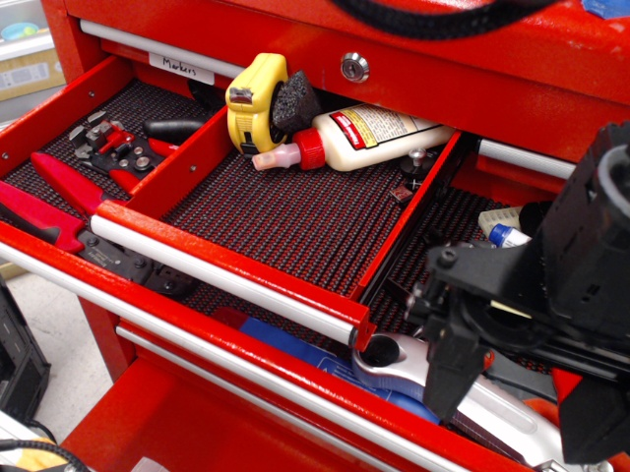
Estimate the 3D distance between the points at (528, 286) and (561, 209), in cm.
2.9
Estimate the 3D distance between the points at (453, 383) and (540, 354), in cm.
3.0
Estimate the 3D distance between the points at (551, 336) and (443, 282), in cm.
4.1
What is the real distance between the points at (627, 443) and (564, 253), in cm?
7.4
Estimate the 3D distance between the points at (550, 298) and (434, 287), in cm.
3.4
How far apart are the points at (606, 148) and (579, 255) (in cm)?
3.2
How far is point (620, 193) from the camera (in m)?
0.14
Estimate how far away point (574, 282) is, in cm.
16.4
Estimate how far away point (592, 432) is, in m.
0.21
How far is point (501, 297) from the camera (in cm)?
17.6
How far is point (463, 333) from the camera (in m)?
0.18
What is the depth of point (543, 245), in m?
0.20
